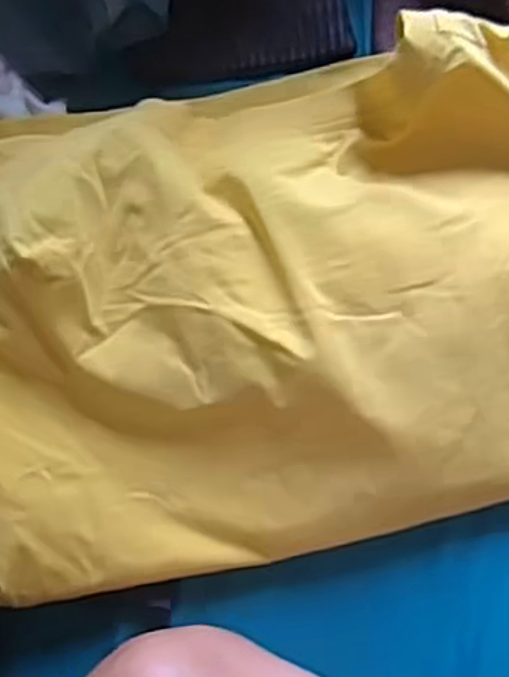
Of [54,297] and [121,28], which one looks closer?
[54,297]

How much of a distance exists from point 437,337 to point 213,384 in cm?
11.9

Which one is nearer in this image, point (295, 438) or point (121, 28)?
point (295, 438)

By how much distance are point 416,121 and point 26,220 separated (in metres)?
0.201

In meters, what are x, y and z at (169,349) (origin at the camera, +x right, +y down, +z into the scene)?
(-0.044, 0.007, 0.453)

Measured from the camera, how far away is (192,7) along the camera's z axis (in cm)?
51.5

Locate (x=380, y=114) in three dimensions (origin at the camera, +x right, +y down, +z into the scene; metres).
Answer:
(0.066, -0.115, 0.464)

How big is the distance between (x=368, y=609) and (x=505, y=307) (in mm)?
189

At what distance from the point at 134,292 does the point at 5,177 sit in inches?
3.23

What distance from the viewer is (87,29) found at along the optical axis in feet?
1.642

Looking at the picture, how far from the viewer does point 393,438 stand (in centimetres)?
44.9

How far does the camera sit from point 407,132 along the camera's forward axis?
1.511 feet

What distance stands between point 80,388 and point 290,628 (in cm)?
18.2

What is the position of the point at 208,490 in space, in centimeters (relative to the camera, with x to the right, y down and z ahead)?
(-2.5, 8.3, 46.8)

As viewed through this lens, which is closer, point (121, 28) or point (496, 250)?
point (496, 250)

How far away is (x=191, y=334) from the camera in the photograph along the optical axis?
17.80 inches

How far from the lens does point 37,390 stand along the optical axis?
46.2 centimetres

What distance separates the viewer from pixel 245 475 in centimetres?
46.5

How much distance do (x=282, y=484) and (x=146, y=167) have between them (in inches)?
6.99

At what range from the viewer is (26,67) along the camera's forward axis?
505mm

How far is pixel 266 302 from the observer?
1.479 feet
